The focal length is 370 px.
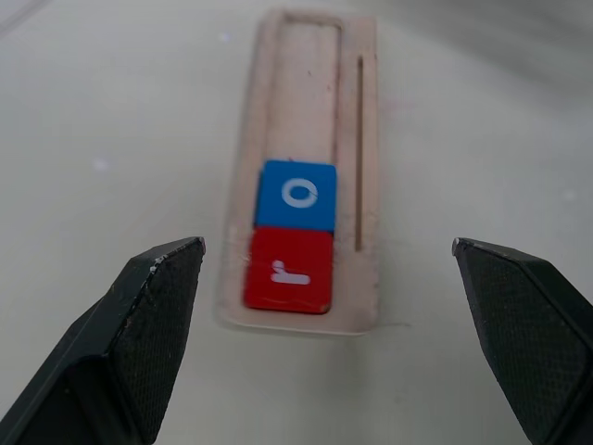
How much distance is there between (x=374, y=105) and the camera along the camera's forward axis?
171 mm

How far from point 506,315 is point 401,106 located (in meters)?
0.122

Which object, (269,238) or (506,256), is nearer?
(506,256)

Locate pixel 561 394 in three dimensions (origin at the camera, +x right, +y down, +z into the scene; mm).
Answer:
(45, 29, 61)

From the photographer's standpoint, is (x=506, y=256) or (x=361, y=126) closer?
(x=506, y=256)

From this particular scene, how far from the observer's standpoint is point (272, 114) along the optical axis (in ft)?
0.570

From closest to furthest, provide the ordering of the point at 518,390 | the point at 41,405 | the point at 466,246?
the point at 41,405 < the point at 518,390 < the point at 466,246

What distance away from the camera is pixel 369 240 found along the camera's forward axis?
0.145m

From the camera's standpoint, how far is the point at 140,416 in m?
0.064

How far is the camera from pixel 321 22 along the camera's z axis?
197 millimetres

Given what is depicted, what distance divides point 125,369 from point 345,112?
14.4 cm

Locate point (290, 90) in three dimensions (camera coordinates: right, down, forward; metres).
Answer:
(-0.003, -0.066, 0.180)

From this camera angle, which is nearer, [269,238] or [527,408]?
[527,408]

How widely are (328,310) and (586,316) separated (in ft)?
0.269

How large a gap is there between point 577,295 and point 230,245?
11.2 cm

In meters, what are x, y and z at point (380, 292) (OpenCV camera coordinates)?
(0.031, 0.026, 0.137)

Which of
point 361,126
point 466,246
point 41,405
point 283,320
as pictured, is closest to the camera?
point 41,405

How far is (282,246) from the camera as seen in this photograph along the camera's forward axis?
13.9 cm

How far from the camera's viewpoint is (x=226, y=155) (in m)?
0.165

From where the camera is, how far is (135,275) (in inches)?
2.77

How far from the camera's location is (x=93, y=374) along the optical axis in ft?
0.184

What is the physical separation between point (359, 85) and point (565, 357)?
14.9 centimetres
